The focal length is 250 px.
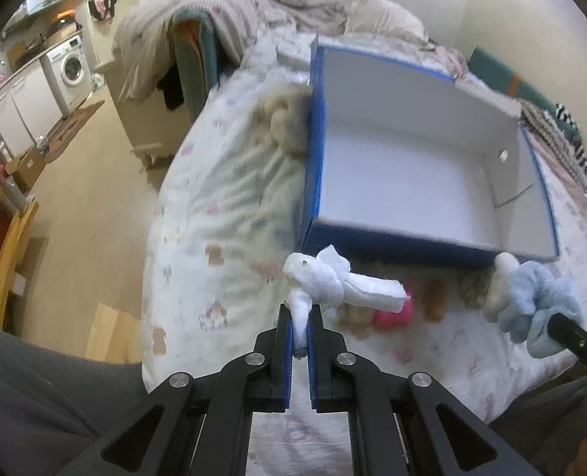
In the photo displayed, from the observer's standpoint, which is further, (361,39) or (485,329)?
(361,39)

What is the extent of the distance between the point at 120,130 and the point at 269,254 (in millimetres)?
1595

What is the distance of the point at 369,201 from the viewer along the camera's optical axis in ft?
1.002

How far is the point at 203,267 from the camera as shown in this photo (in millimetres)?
254

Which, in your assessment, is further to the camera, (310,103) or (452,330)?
(310,103)

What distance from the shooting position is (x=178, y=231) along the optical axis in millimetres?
279

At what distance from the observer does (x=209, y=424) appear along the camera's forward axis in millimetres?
46

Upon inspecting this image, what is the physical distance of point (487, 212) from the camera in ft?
1.023

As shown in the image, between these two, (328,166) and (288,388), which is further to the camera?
(328,166)

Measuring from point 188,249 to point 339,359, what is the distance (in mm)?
232

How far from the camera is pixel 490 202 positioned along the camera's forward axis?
318 mm

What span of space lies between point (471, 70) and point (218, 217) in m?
1.766

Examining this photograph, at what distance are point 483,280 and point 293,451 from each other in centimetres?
30.1

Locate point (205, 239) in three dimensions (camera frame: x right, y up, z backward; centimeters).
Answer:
(-10.2, -0.1, -27.2)

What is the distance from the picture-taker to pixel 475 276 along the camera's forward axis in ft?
0.868

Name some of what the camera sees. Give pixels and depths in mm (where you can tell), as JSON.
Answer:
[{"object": "white soft toy", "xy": [333, 280], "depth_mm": 118}, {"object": "pink toy", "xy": [389, 316]}, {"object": "blue box", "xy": [417, 167], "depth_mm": 327}, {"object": "tan fluffy toy", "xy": [280, 123], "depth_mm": 324}]

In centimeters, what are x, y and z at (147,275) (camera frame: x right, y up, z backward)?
(-16.8, -4.2, -24.4)

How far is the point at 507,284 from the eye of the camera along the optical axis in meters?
0.145
